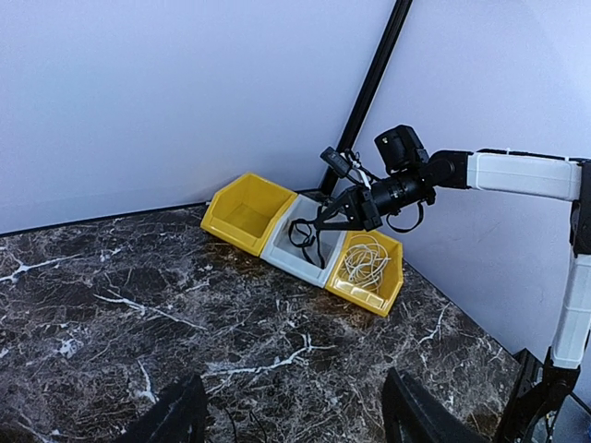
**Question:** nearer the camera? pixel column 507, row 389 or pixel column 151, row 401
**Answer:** pixel column 151, row 401

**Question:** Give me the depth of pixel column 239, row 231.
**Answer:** 546 millimetres

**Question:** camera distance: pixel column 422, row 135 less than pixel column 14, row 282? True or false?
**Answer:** false

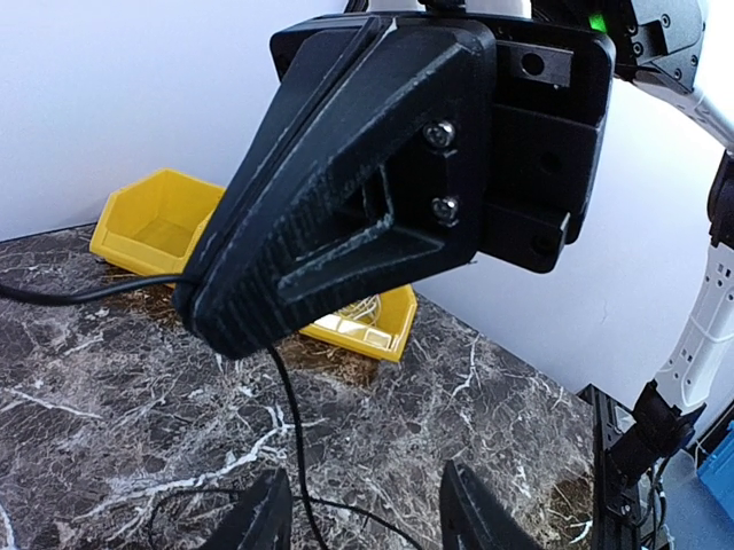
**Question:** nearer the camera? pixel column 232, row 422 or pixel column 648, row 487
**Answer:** pixel column 232, row 422

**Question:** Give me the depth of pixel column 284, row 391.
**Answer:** 354 millimetres

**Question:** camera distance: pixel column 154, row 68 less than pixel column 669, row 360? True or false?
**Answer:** false

